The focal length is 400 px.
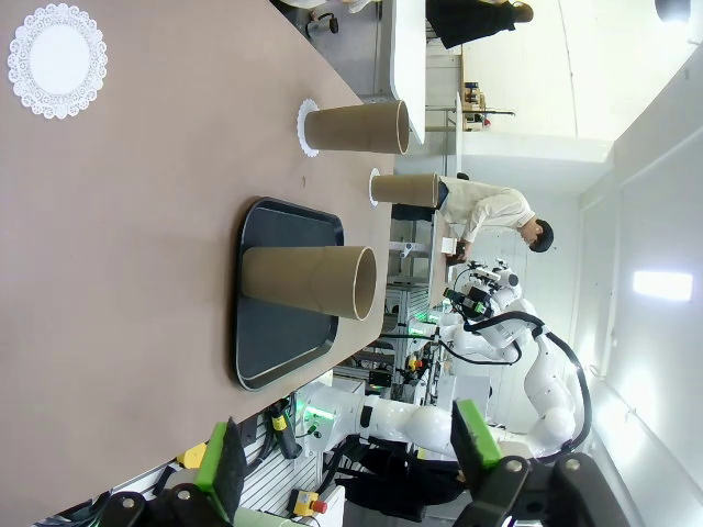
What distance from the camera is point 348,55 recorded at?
1.54m

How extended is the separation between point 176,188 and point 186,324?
146 mm

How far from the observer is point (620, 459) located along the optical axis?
259.5 cm

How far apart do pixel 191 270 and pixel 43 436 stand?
23.3cm

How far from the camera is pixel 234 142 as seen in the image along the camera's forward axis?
0.45 metres

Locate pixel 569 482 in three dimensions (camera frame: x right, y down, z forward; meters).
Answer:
(0.054, 0.053, 0.079)

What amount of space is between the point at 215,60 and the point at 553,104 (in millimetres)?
4027

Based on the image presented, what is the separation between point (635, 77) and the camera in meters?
3.07

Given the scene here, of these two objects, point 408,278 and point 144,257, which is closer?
point 144,257

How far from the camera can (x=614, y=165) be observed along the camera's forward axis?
3.43 m

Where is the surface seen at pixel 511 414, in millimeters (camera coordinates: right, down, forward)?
(1819, 1656, 4125)

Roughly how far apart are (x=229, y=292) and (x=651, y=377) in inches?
130.99

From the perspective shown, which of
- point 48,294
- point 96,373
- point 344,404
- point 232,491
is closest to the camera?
point 232,491

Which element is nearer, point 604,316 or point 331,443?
point 331,443

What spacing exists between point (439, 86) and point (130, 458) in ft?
13.66

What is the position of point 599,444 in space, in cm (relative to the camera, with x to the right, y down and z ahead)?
(233.4, 164.9, 301.3)

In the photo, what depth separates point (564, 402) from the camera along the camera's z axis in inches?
35.37

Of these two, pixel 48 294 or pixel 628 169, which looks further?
pixel 628 169

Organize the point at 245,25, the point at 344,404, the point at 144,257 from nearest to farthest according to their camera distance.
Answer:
the point at 144,257, the point at 245,25, the point at 344,404

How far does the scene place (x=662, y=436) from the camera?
2093 mm

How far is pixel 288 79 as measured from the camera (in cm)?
54.7

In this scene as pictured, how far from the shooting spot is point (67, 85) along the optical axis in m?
0.23

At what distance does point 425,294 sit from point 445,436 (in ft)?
6.68
